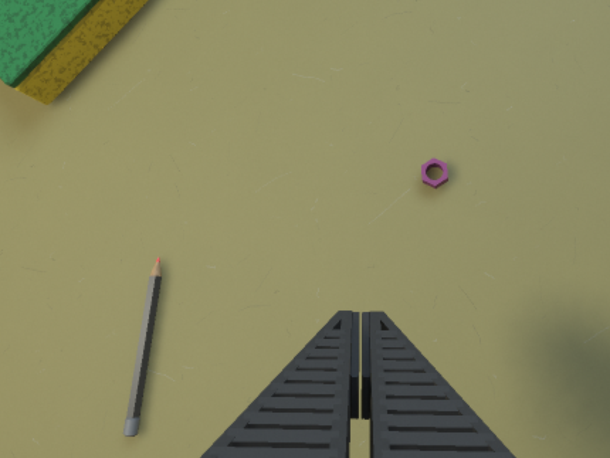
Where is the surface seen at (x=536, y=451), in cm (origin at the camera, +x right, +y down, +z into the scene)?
(10.2, 9.7, 22.5)

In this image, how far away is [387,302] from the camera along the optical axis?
25.4 cm

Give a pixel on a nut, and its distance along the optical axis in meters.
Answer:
[430,165], 0.254 meters

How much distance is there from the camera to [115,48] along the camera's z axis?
0.33 meters

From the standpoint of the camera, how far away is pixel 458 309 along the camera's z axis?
24.4cm

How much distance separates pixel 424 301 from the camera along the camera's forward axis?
249 millimetres

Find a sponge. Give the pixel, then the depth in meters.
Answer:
[56,6], 0.308 meters

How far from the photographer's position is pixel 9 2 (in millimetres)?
319

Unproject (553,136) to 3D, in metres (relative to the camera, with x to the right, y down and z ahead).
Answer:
(0.124, -0.046, 0.243)

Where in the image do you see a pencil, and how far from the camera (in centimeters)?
(143, 352), 28.1 centimeters

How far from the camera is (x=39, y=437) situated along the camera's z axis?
0.30 meters

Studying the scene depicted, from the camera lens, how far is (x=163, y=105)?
31.3 cm

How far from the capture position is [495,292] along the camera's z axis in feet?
0.79
